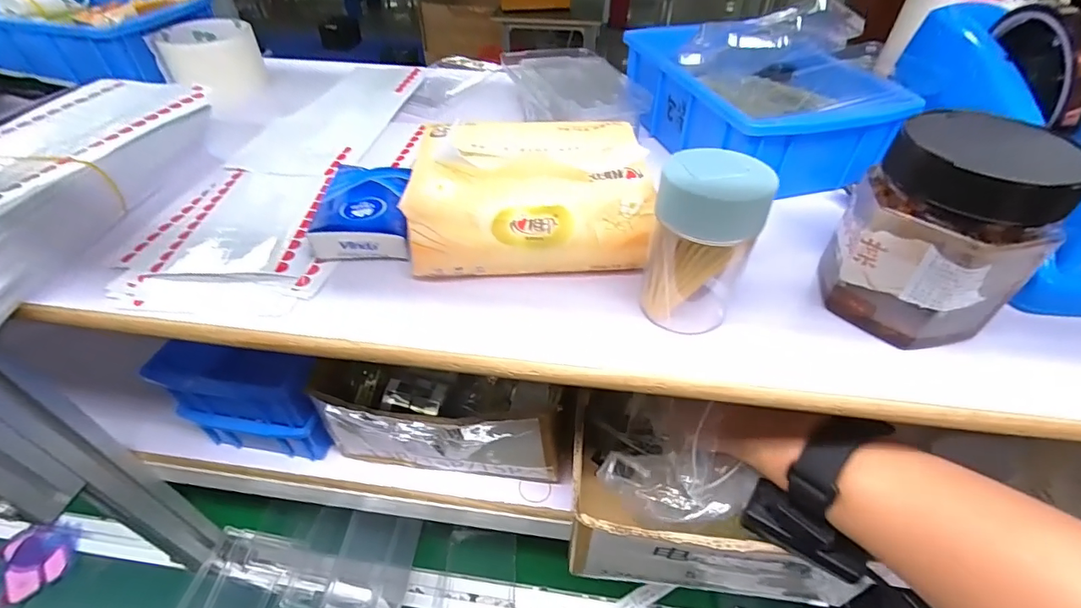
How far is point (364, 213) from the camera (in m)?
0.29
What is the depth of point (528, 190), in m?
0.26
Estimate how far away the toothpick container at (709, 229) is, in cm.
23.6
